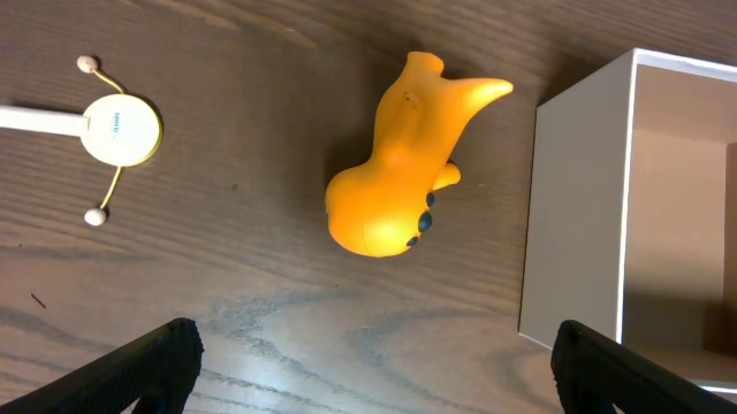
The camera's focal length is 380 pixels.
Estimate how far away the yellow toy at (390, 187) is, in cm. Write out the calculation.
Physical span ≈ 12.7 cm
Endpoints: (351, 250), (456, 81)
Span in the image = √((456 - 351)² + (250 - 81)²) = 199 px
Distance from the camera = focal length × physical span / span in the image = 380 × 12.7 / 199 = 24.3 cm
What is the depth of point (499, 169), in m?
0.302
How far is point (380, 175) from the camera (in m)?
0.226
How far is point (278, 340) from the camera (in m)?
0.269
